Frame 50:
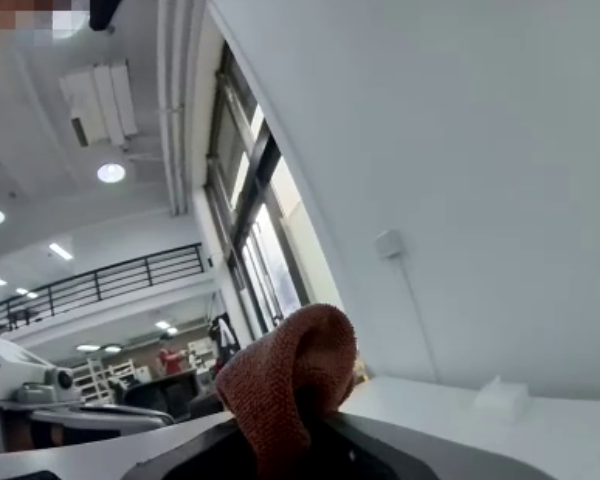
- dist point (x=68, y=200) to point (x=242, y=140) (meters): 4.8
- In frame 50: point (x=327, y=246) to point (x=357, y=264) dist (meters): 0.2
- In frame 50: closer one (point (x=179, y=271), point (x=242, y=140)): point (x=242, y=140)
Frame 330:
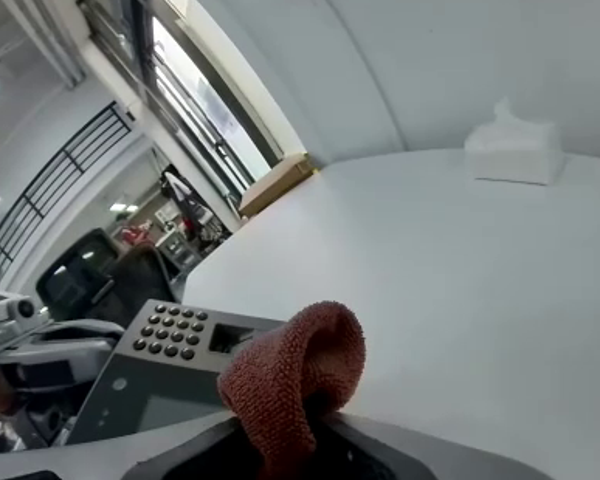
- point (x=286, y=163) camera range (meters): 0.9
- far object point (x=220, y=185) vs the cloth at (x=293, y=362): point (x=220, y=185)
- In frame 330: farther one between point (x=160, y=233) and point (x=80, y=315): point (x=160, y=233)
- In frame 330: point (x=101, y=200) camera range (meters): 3.5
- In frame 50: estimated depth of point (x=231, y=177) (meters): 3.6
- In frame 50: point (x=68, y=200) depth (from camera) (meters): 4.1
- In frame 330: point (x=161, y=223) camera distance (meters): 3.6
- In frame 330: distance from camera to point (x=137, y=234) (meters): 3.3
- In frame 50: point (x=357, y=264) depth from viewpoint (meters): 1.0
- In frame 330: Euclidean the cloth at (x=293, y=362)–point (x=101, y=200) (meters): 5.0
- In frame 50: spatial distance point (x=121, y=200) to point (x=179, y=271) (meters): 2.3
